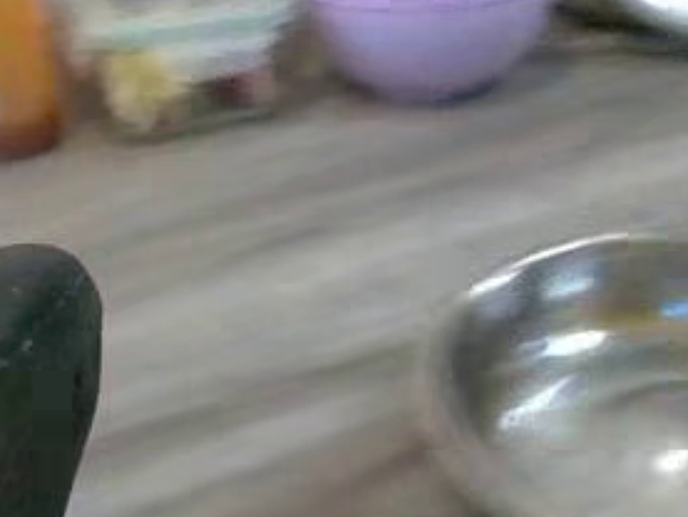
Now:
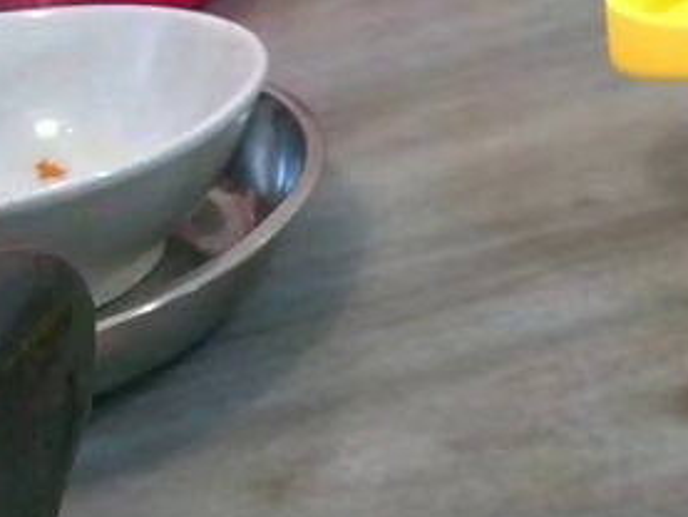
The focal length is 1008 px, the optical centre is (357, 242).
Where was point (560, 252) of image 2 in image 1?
hidden
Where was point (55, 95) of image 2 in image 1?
out of view
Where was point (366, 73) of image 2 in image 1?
out of view
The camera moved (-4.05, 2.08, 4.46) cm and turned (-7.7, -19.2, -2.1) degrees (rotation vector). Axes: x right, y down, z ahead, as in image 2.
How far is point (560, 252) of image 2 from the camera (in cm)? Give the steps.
Match in image 1: hidden, so can't triangulate
Depth ~ 25.6 cm
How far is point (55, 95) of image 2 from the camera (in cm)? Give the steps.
Match in image 1: out of view, so can't triangulate
Depth ~ 30.6 cm
